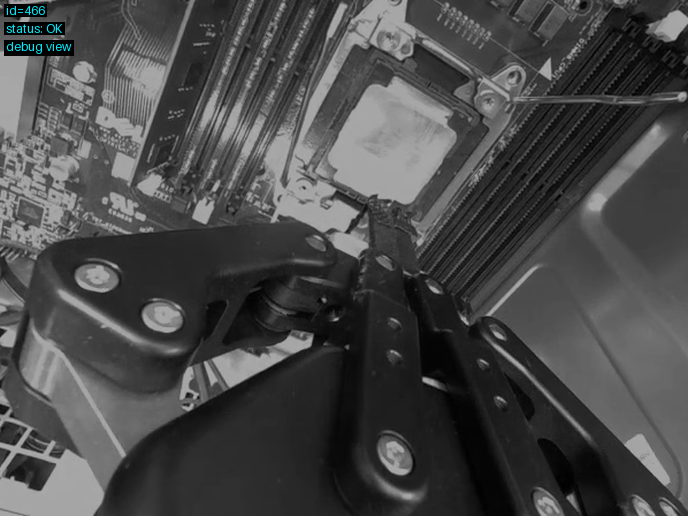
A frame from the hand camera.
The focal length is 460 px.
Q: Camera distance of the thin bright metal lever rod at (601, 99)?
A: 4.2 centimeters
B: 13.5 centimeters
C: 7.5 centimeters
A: B
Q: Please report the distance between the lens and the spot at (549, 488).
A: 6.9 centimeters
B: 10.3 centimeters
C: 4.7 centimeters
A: A
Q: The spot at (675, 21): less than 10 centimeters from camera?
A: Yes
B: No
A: B
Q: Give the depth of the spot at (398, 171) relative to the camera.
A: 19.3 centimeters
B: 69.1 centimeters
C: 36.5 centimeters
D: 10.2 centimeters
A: A
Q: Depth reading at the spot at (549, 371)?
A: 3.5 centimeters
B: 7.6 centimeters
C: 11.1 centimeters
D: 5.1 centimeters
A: C
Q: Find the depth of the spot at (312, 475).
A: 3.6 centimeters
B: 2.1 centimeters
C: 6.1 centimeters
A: C
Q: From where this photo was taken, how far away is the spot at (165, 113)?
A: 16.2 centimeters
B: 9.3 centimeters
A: A
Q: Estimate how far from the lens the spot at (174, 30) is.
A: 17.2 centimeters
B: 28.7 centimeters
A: A
